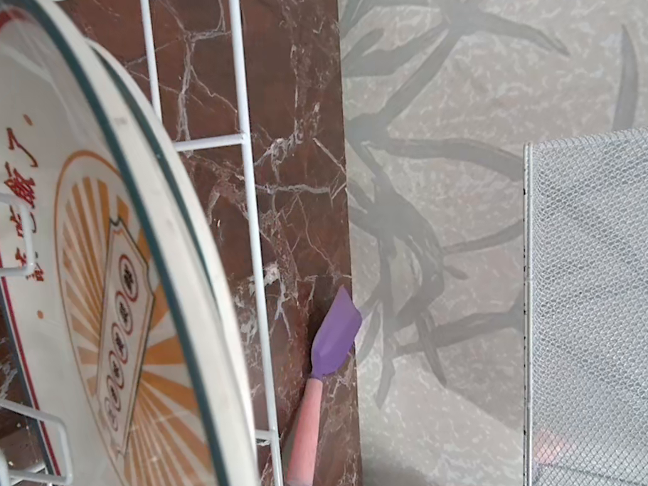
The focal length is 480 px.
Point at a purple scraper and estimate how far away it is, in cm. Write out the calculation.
Position in the image: (322, 367)
Endpoints: (290, 485), (349, 294)
Size in pixels = sqrt((349 - 290)^2 + (485 - 294)^2) = 200 px
Physical size: about 20.2 cm
Depth = focal length * physical size / size in pixels = 480 * 20.2 / 200 = 48.5 cm
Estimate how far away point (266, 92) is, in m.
0.439
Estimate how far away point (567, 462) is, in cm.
53.8
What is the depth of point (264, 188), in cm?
44.3
